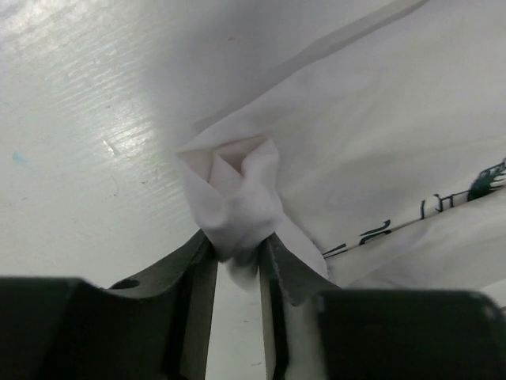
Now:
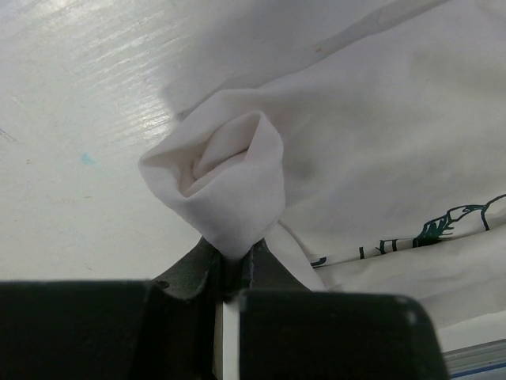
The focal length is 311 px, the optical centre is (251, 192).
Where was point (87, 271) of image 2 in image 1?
hidden
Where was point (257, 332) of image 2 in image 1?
on the gripper
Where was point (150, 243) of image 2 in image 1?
[97, 245]
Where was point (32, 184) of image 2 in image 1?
out of view
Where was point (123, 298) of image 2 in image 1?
on the gripper
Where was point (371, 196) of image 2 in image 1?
[311, 183]
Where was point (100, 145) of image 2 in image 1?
[31, 143]
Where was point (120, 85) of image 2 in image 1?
[43, 79]
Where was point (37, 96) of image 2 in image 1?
out of view
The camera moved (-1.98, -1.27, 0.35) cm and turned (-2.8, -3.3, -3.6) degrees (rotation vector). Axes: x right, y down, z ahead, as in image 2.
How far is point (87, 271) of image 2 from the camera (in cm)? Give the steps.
Match in image 1: hidden, so can't triangulate
Depth ≈ 18.3 cm
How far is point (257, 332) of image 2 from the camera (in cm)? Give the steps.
Match in image 1: it moves with the camera, so can't triangulate
Depth ≈ 3.1 cm
